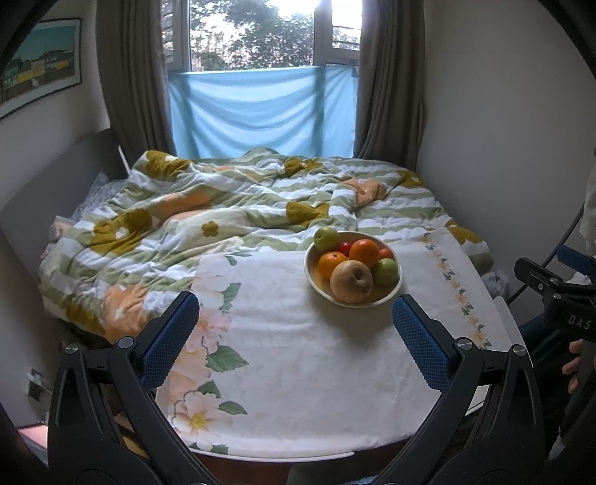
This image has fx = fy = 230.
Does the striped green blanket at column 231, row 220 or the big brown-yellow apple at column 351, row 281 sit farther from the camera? I think the striped green blanket.
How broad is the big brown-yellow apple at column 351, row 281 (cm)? 7.2 centimetres, roughly.
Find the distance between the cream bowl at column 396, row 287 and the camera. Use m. About 0.387 metres.
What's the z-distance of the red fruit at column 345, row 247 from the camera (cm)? Roughly 44.9 centimetres.
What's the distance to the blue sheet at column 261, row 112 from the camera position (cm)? Estimated at 141.6 centimetres.
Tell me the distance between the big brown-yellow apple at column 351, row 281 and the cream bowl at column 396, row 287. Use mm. That's roughly 109 millimetres.
